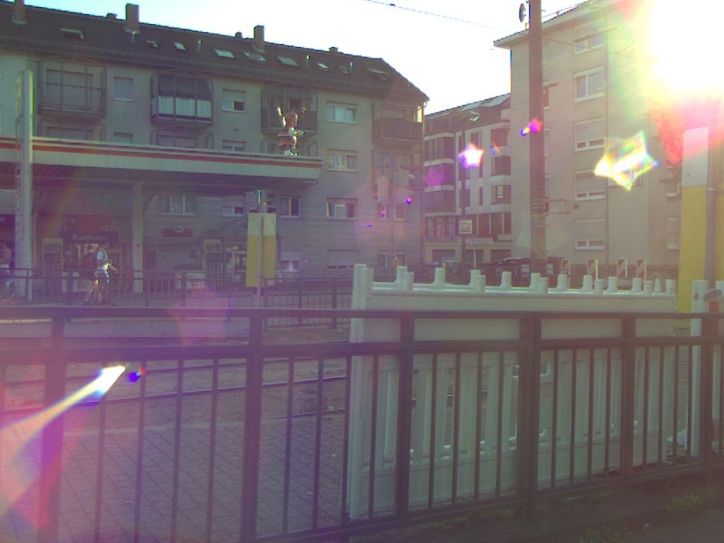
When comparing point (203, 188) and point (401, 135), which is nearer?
point (203, 188)

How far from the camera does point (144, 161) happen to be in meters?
24.3

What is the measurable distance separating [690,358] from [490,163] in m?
74.5

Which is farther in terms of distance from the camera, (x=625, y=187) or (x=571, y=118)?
(x=571, y=118)

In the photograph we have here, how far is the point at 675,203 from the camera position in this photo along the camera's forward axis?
5.16m

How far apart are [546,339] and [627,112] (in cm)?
3771

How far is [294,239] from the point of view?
42561mm

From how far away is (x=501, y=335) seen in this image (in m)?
3.32

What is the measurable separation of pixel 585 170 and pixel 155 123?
78.7 feet

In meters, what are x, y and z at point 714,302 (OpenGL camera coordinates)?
(2.14, -0.18, -4.41)

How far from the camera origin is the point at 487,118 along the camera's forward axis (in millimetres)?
76746

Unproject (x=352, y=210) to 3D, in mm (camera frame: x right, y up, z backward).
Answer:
(-687, 3789, -45056)

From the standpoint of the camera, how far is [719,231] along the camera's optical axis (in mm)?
4904

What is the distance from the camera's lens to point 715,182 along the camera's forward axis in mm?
4929

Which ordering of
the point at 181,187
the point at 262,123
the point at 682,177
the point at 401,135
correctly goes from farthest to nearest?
the point at 401,135
the point at 262,123
the point at 181,187
the point at 682,177

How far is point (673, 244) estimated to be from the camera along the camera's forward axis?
17.0 feet

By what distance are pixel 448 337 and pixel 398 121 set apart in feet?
141

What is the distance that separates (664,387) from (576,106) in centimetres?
3570

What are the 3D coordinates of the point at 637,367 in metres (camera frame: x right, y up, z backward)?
(1.48, -0.49, -3.90)

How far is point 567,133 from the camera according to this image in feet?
134

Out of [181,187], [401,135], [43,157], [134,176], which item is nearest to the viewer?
[43,157]

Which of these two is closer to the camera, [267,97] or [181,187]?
[181,187]

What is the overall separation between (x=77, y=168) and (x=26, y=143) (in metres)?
5.61
